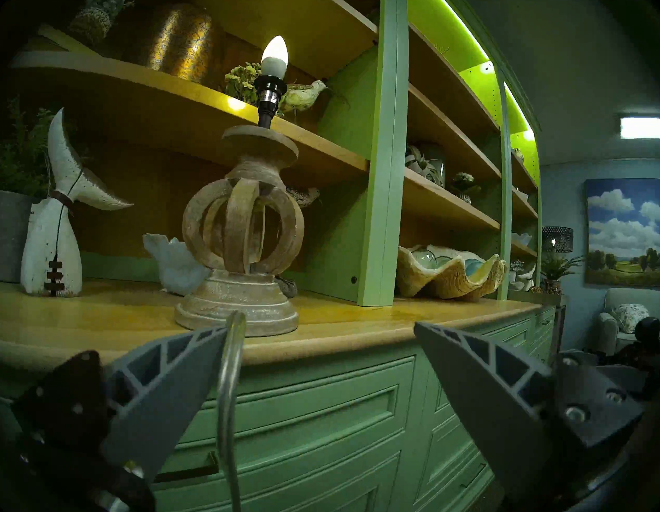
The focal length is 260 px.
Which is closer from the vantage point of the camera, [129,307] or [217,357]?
[217,357]

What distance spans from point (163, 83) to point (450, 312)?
2.284 feet

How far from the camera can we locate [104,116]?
36.1 centimetres

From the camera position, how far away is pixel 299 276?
2.399ft

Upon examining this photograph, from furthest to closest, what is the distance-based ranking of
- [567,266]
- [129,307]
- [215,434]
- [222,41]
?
[567,266], [222,41], [129,307], [215,434]

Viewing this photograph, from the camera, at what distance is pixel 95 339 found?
16.2 cm

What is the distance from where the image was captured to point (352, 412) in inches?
13.28

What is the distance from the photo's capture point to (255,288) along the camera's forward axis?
26.6cm

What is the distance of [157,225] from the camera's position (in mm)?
532

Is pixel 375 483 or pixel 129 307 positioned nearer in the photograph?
pixel 129 307

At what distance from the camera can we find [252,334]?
0.235 metres

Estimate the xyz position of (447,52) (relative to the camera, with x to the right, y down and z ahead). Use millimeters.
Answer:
(642, -1107, 1197)

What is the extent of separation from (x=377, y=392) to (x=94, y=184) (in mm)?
494

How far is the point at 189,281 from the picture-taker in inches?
14.89

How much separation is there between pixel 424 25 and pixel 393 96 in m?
0.897

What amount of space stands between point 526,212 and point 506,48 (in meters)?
1.098

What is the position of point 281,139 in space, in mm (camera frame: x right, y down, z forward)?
(-55, -133, 281)
